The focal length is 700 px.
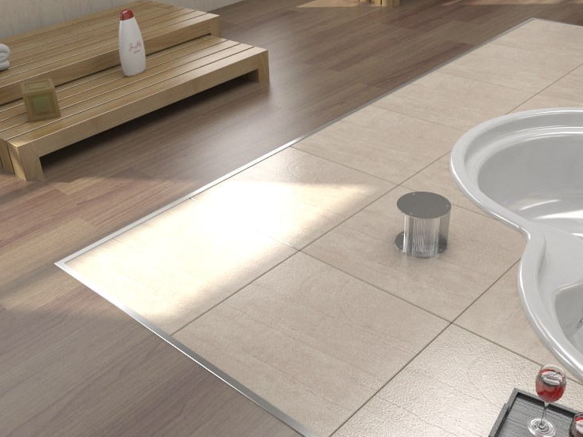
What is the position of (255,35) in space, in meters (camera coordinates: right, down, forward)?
(-0.20, -1.02, 3.87)

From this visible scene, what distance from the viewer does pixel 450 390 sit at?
1563 millimetres

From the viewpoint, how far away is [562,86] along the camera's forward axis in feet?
9.97

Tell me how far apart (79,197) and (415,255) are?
1.15 metres

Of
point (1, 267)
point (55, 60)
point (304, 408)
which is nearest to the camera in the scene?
point (304, 408)

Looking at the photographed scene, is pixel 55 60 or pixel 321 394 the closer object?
pixel 321 394

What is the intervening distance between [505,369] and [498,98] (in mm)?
1630

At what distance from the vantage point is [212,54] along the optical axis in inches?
125

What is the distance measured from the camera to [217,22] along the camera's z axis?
136 inches

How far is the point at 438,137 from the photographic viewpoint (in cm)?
266

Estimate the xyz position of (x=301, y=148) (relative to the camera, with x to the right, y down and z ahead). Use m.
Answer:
(0.04, -0.26, 2.62)

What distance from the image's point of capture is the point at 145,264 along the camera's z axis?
79.2 inches

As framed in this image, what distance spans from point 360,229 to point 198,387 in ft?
2.54

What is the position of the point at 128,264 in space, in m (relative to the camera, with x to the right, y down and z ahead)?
(-0.47, 0.13, 2.01)

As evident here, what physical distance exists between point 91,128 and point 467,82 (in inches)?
64.4

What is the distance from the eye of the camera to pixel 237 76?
311 centimetres

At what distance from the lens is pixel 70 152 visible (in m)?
2.67

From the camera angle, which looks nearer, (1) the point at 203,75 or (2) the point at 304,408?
(2) the point at 304,408

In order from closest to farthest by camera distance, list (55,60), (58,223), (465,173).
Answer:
(58,223) → (465,173) → (55,60)

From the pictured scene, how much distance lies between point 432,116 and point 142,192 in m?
1.21

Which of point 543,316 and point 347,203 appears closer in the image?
point 543,316

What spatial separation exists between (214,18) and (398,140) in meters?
1.30

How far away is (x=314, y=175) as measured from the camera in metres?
2.44
